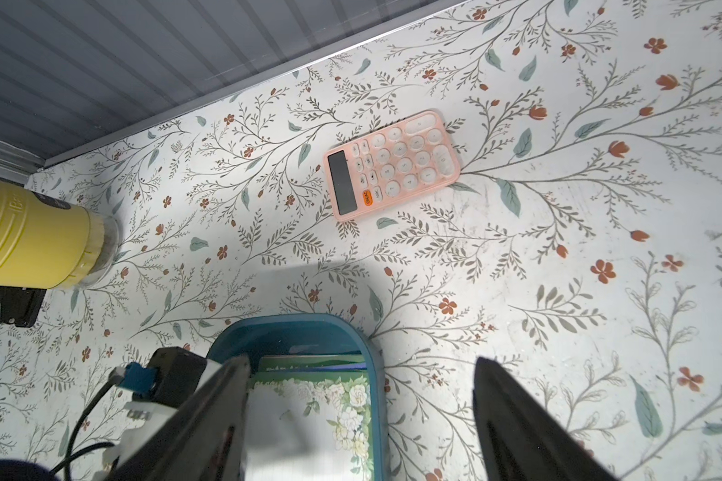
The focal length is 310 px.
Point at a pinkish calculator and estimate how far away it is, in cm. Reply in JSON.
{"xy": [397, 163], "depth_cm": 33.5}
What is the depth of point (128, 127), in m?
0.594
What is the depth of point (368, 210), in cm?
32.6
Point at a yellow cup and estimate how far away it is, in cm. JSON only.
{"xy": [34, 241], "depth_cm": 36.0}
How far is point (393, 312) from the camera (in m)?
0.299
